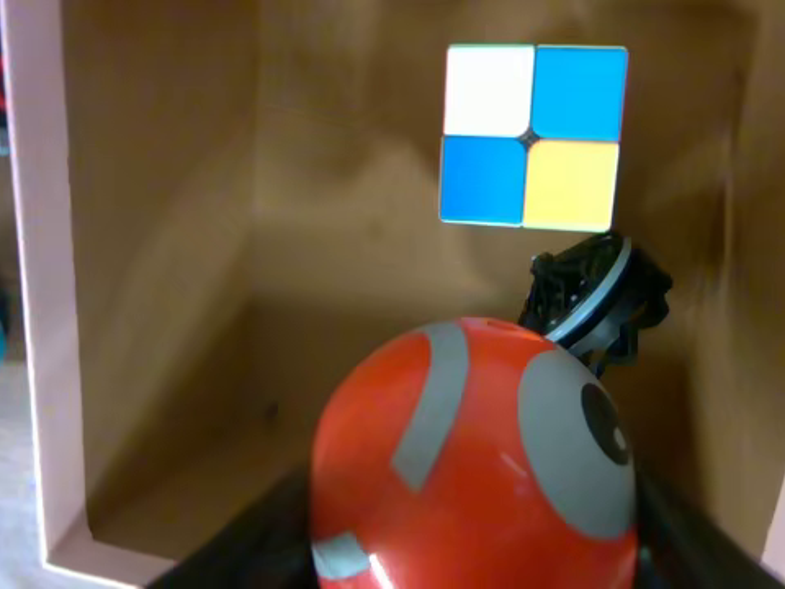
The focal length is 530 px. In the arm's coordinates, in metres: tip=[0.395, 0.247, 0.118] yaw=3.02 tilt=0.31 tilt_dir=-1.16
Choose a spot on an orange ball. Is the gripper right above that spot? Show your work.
Orange ball: at (473, 480)
Where the gripper would land: (506, 329)
Error right in the image: about 0.007 m (measured in the arm's xy plane; from this camera angle, the point appears left of the landing spot)
Error up in the image: about 0.016 m (measured in the arm's xy plane; from this camera angle, the point appears below the landing spot)
Image right, in the arm's axes = (cos(yaw), sin(yaw)) = (cos(3.02), sin(3.02)) = (-0.993, 0.121)
Image up, in the arm's axes = (-sin(yaw), cos(yaw)) = (-0.121, -0.993)
Move = error right * image right + error up * image up = 0.007 * (-0.993, 0.121) + 0.016 * (-0.121, -0.993) = (-0.009, -0.015) m
Goal = tip + move = (0.395, 0.247) + (-0.009, -0.015) = (0.386, 0.232) m
Length of the move = sqrt((-0.009)^2 + (-0.015)^2) = 0.017 m
Lined up (within 0.02 m)? 0.017 < 0.02, so yes
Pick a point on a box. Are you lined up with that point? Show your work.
Box: at (241, 247)
Where the gripper would land: (506, 329)
Error right in the image: about -0.110 m
Error up in the image: about 0.032 m
Image right, in the arm's axes = (cos(yaw), sin(yaw)) = (cos(3.02), sin(3.02)) = (-0.993, 0.121)
Image up, in the arm's axes = (-sin(yaw), cos(yaw)) = (-0.121, -0.993)
Move = error right * image right + error up * image up = -0.110 * (-0.993, 0.121) + 0.032 * (-0.121, -0.993) = (0.105, -0.045) m
Goal = tip + move = (0.395, 0.247) + (0.105, -0.045) = (0.500, 0.202) m
Length of the move = sqrt(0.105^2 + (-0.045)^2) = 0.114 m
Lined up (within 0.02 m)? 0.114 >= 0.02, so no
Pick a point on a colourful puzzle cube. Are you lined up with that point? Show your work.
Colourful puzzle cube: at (535, 97)
Where the gripper would land: (506, 329)
Error right in the image: about 0.011 m
Error up in the image: about 0.080 m
Image right, in the arm's axes = (cos(yaw), sin(yaw)) = (cos(3.02), sin(3.02)) = (-0.993, 0.121)
Image up, in the arm's axes = (-sin(yaw), cos(yaw)) = (-0.121, -0.993)
Move = error right * image right + error up * image up = 0.011 * (-0.993, 0.121) + 0.080 * (-0.121, -0.993) = (-0.021, -0.078) m
Goal = tip + move = (0.395, 0.247) + (-0.021, -0.078) = (0.374, 0.169) m
Length of the move = sqrt((-0.021)^2 + (-0.078)^2) = 0.081 m
Lined up (within 0.02 m)? 0.081 >= 0.02, so no
